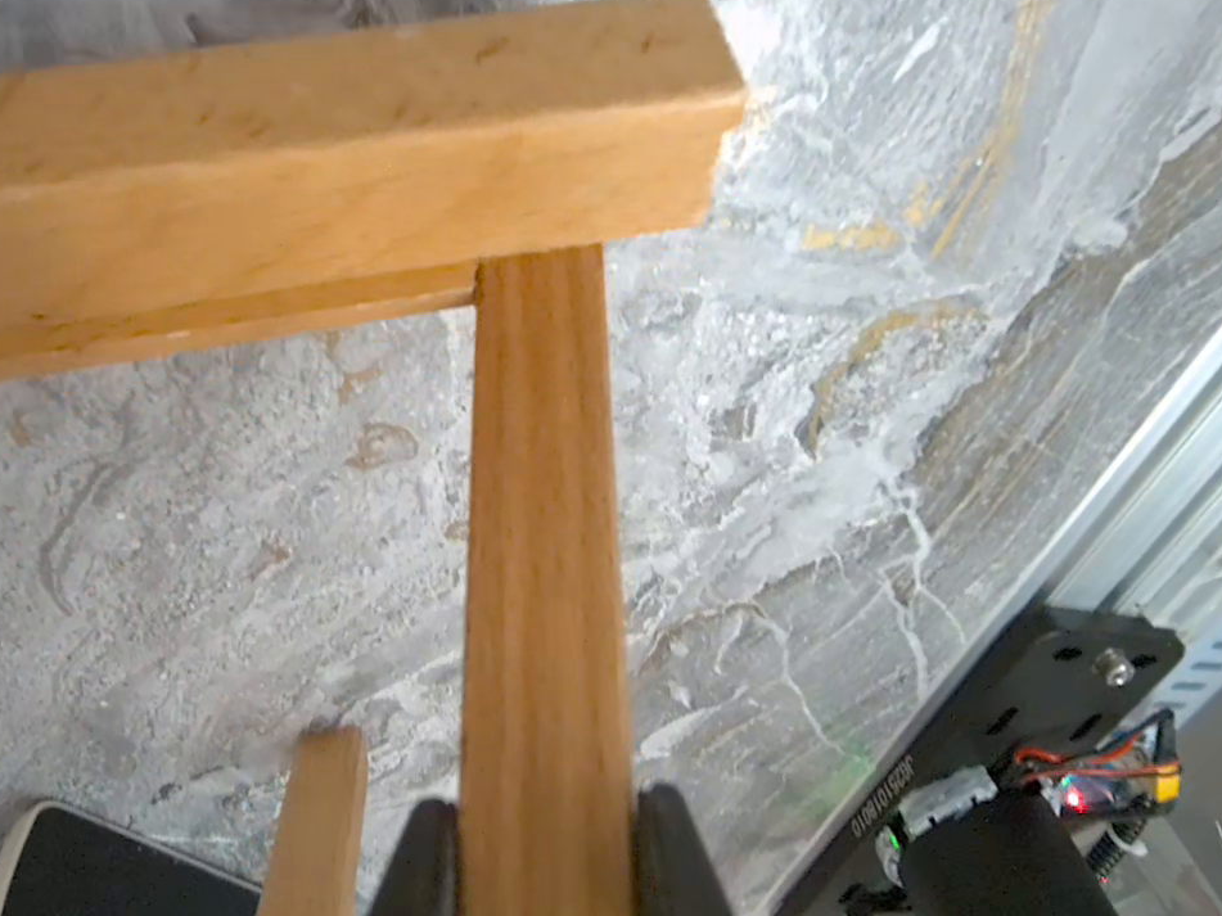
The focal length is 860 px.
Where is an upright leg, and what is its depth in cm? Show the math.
Location: (541, 550)
Edges: (464, 668), (625, 668)
Size in the image = 625 − 464 = 161 px
Physical size ≈ 1.8 cm
Depth = focal length × physical size / size in the image = 860 × 1.8 / 161 = 9.6 cm
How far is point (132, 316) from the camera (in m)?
0.122
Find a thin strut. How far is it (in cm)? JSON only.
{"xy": [305, 884], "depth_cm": 19.9}
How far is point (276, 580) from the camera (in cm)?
21.4
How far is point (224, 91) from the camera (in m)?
0.106
